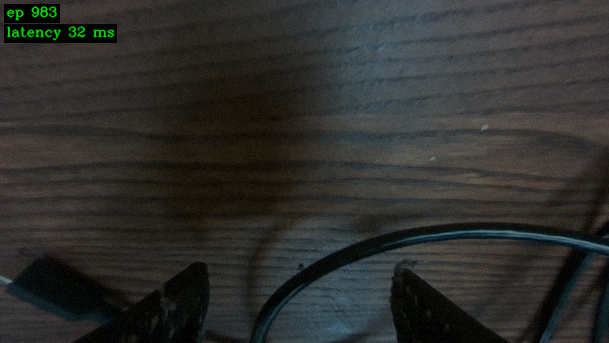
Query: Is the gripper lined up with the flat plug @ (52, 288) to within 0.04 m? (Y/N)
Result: N
